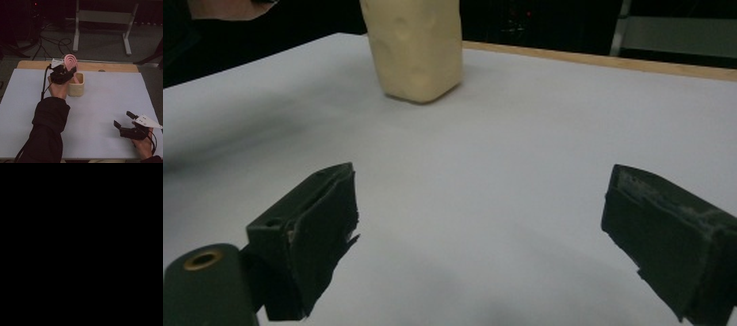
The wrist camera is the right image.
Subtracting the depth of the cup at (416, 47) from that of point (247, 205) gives -6.3 cm.
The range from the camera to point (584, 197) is 19.8 cm.
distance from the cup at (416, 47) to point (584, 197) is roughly 20.4 cm
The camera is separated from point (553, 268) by 16.0 cm.
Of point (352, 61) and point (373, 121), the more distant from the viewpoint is point (352, 61).
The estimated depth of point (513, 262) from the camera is 16.5 cm.
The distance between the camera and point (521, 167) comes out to 23.0 cm.
